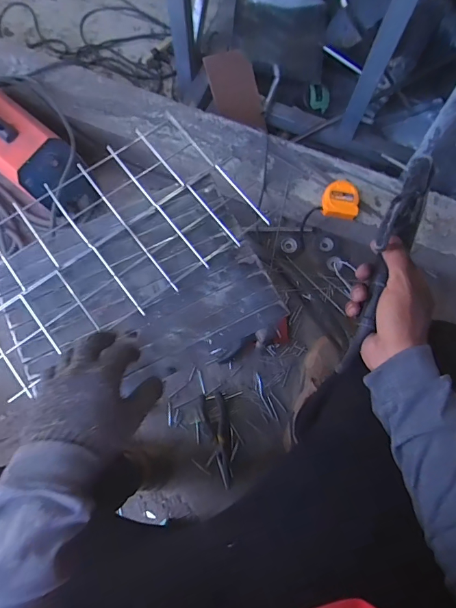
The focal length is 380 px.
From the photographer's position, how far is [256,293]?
0.519 metres

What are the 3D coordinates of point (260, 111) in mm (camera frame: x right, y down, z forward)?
(99, -587, 1158)

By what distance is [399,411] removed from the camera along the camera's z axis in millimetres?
359

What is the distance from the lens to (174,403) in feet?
2.833

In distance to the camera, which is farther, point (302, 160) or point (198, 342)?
point (302, 160)

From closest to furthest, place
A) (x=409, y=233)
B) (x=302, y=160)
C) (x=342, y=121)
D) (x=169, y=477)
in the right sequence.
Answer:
1. (x=409, y=233)
2. (x=169, y=477)
3. (x=302, y=160)
4. (x=342, y=121)

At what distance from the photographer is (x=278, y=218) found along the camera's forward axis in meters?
0.923

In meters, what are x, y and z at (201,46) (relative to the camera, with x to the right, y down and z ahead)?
(-0.085, -0.832, 1.223)

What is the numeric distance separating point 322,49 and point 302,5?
0.171 m

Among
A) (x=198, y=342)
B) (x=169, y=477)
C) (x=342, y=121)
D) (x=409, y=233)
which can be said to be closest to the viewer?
(x=409, y=233)

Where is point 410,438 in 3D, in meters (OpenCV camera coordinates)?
(0.168, 0.124, 0.349)

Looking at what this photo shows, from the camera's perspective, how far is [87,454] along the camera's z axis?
320mm

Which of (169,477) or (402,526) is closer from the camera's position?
(402,526)

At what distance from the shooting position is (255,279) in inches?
20.71

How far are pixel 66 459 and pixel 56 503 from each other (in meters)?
0.032

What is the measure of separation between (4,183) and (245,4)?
0.944 metres

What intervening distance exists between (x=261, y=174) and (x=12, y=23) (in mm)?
1323

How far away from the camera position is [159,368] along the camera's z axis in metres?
0.494

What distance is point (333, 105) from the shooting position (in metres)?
1.286

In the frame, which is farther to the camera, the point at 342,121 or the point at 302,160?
the point at 342,121

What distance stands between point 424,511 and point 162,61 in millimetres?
1566

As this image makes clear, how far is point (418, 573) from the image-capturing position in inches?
16.62

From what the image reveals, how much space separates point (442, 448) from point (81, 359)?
1.129 ft
